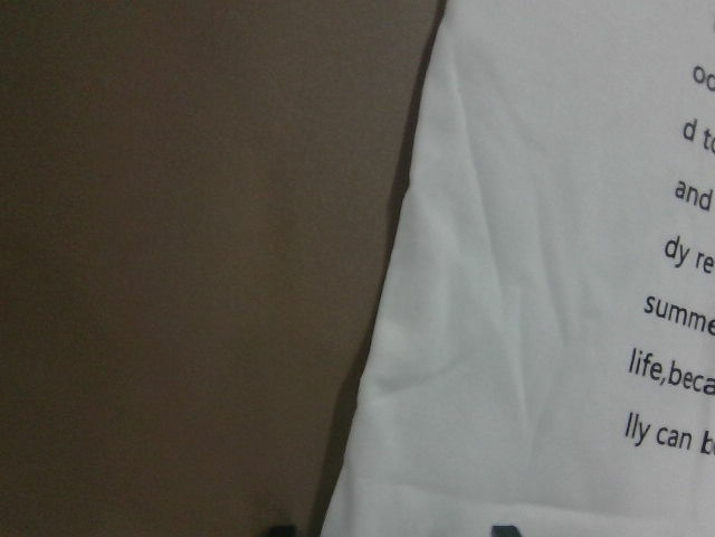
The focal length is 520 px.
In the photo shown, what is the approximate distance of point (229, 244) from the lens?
136 mm

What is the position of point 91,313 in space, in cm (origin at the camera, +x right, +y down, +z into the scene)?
(-6.5, 1.0, 12.6)

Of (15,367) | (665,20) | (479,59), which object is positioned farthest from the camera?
(665,20)

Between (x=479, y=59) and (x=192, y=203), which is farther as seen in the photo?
(x=479, y=59)

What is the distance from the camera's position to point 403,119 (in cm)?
15.3

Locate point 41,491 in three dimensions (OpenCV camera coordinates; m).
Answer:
(-0.075, 0.052, 0.123)

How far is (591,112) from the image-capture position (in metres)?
0.18

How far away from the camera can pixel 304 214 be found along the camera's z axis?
143 mm

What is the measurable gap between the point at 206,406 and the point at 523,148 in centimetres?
12.3

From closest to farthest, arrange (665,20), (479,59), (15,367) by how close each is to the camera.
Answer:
(15,367) → (479,59) → (665,20)

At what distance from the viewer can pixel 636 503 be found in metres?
0.19

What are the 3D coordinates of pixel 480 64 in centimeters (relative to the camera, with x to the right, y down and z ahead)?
(3.8, -6.4, 16.1)

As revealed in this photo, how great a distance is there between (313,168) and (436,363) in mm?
67

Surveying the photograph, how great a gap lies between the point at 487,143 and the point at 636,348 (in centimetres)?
9.3

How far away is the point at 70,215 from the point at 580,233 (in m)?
0.15

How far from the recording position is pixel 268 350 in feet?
0.46

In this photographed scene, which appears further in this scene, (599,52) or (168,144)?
(599,52)

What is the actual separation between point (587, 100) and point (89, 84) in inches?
5.97

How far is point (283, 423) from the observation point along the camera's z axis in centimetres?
14.2

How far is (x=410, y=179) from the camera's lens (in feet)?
0.51

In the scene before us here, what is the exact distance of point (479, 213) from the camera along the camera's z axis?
161 mm

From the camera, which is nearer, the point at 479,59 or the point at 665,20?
the point at 479,59
